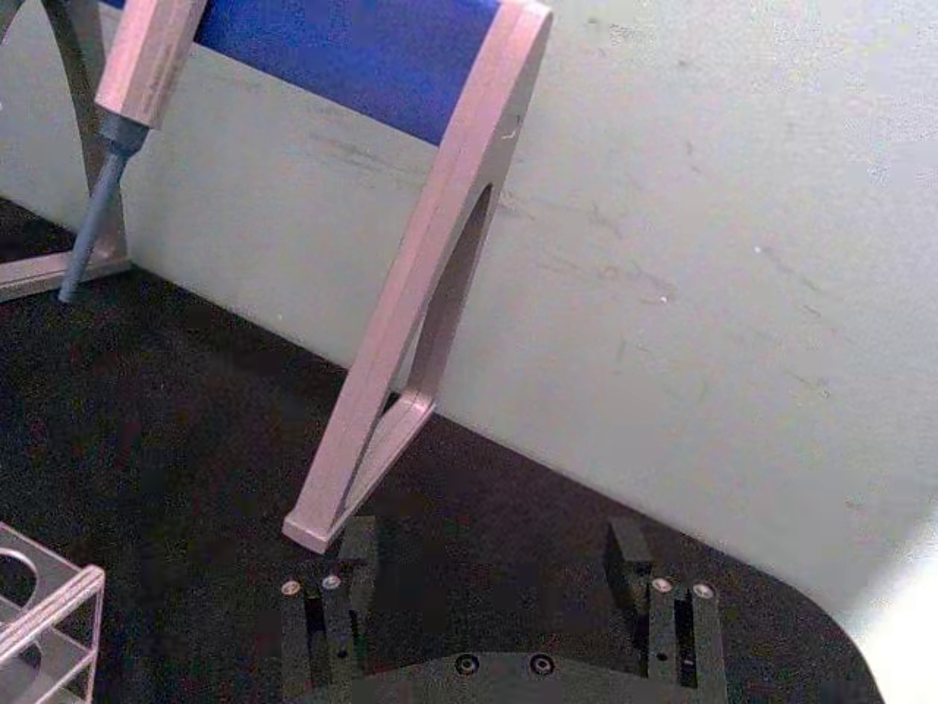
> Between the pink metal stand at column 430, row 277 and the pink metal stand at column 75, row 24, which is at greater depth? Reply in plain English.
The more distant is the pink metal stand at column 75, row 24.
